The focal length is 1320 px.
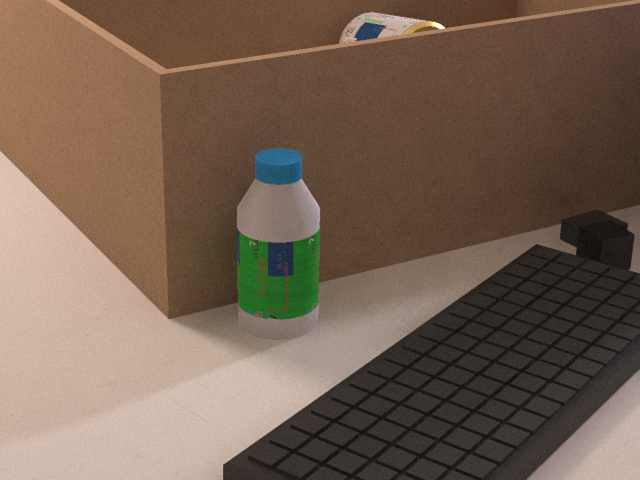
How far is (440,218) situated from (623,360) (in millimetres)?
208

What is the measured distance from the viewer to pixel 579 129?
100.9 centimetres

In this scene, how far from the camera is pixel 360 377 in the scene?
0.781 metres

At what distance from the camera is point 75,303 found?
900 millimetres

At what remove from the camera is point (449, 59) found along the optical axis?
0.920 metres

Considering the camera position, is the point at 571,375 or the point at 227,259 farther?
the point at 227,259

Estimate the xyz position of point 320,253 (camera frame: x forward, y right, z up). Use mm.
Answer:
(925, 0, -9)

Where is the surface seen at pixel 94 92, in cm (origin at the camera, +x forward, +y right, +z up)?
(92.0, -15.7, 10.3)

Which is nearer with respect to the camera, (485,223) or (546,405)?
(546,405)

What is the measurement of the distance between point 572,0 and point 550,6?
3.6 centimetres

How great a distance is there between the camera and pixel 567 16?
0.961 m

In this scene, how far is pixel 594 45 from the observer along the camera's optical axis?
985mm

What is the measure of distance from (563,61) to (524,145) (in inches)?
2.68

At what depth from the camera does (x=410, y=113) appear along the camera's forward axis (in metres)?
0.920

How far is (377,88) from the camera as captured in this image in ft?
2.946

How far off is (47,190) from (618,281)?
459mm

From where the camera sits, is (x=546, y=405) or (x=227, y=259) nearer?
(x=546, y=405)
